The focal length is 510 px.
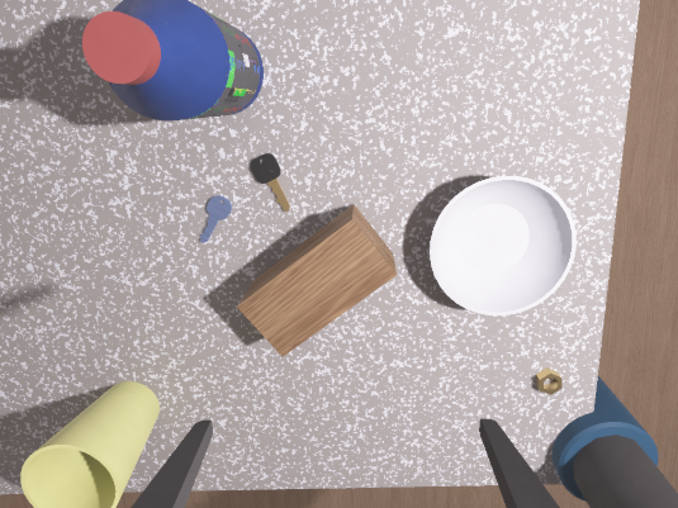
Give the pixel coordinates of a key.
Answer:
(270, 176)

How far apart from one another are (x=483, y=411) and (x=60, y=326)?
39.2cm

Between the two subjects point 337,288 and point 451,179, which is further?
point 451,179

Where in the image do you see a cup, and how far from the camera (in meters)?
(77, 474), 0.428 meters

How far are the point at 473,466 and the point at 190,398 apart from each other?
0.277 m

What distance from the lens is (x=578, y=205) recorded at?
410 millimetres

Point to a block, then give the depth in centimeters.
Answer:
(318, 281), 38.0 centimeters

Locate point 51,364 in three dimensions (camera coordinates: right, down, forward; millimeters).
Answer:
(-263, 101, 476)

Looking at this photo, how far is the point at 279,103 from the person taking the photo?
1.310 feet

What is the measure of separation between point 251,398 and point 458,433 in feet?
0.646

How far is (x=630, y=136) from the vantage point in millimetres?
1089

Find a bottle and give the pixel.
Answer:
(172, 58)

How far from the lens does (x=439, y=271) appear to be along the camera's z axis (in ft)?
1.316

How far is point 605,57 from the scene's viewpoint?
37.8 centimetres

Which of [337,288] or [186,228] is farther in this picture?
[186,228]

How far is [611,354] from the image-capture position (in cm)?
123.7

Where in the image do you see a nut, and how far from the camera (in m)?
(549, 387), 0.453 m

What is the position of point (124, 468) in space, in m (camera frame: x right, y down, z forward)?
(-0.164, 0.164, 0.394)

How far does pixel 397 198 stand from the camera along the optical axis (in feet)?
1.364

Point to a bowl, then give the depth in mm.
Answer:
[503, 245], 418 mm

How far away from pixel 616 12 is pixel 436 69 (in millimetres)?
135

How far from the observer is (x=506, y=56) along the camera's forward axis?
1.250 feet
